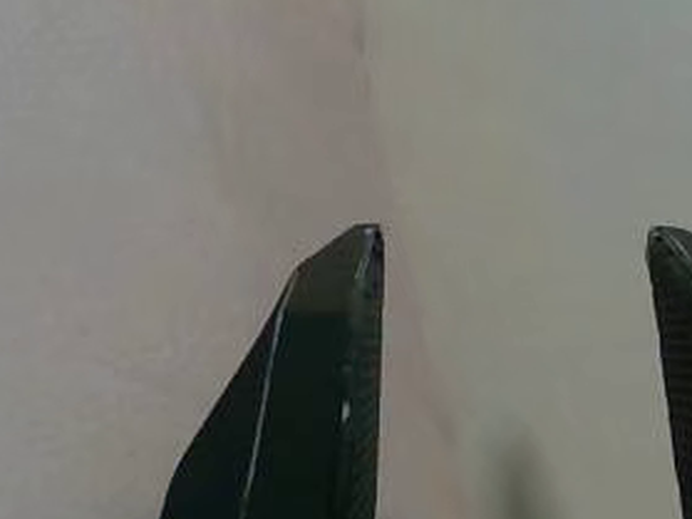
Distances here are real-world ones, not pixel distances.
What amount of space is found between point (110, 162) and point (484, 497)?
97 millimetres

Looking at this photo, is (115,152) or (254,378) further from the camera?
(115,152)

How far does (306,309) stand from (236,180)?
0.188 ft

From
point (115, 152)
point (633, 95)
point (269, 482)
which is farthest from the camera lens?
point (633, 95)

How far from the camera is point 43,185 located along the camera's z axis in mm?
126

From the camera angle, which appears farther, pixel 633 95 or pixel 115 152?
pixel 633 95

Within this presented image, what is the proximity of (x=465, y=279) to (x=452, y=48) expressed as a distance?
0.066 m

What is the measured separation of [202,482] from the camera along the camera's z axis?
3.01 inches

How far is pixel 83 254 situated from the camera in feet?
0.406

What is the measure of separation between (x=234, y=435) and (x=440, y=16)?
19.0 centimetres

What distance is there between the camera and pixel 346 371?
0.272 ft

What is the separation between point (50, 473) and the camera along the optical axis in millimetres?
109

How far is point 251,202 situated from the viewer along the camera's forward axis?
0.142 m

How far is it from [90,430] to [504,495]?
0.097 meters

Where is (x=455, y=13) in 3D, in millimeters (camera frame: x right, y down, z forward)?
(27, -62, 250)

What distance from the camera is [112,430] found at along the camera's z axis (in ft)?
0.369

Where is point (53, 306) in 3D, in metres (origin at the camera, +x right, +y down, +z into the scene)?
(-0.033, 0.005, 0.119)

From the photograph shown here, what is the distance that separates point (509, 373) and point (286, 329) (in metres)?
0.117

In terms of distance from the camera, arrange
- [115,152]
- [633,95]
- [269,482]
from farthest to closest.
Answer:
[633,95] → [115,152] → [269,482]

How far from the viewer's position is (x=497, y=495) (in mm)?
188

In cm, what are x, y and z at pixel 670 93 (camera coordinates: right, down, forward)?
(7.3, -3.7, 22.1)

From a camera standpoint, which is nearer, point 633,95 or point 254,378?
point 254,378

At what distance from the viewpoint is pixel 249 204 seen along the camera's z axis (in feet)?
0.460
